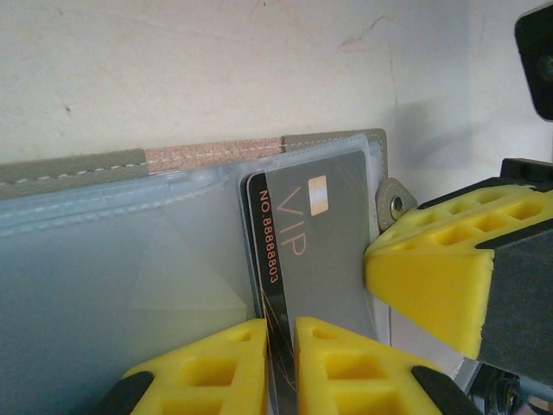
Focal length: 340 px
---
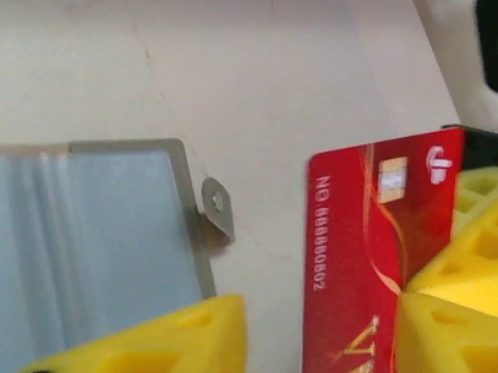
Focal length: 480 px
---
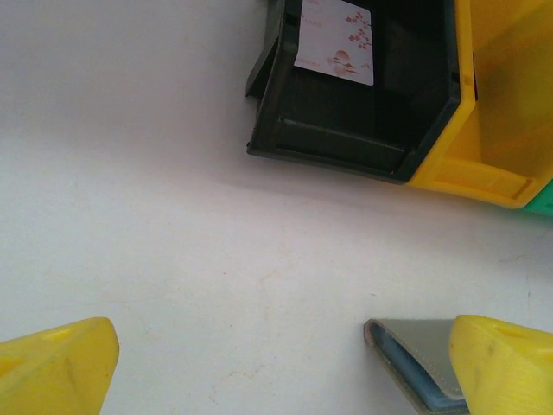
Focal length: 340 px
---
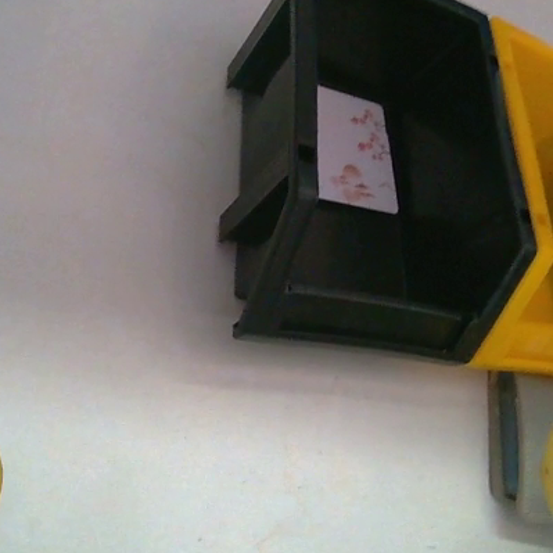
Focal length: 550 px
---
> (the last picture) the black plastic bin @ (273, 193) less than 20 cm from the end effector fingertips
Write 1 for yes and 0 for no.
1
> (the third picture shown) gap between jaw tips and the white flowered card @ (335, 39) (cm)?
Close to 25.0 cm.
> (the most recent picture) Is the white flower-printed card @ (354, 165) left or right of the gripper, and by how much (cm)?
4.9 cm to the right, roughly.
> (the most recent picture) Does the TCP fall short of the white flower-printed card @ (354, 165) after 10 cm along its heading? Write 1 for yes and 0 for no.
1
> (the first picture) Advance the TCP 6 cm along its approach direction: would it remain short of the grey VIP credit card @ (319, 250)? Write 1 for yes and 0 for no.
0
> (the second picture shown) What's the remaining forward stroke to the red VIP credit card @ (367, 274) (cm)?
Something like 2.3 cm.
